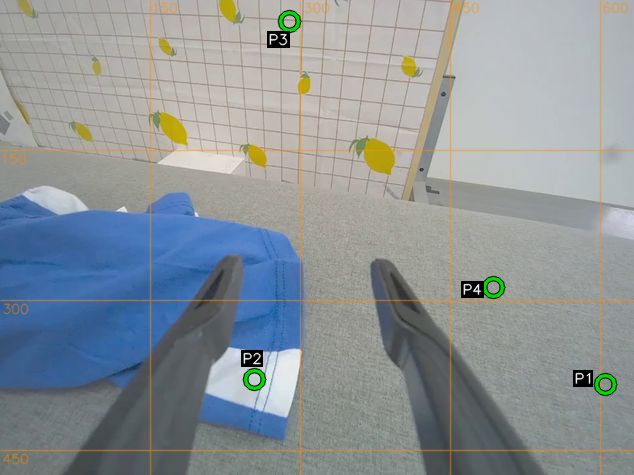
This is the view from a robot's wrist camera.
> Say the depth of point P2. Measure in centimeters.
Approximately 17.7cm.
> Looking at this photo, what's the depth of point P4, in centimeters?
Somewhere near 26.5cm.
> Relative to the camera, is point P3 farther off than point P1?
yes
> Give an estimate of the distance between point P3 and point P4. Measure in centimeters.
70.6cm
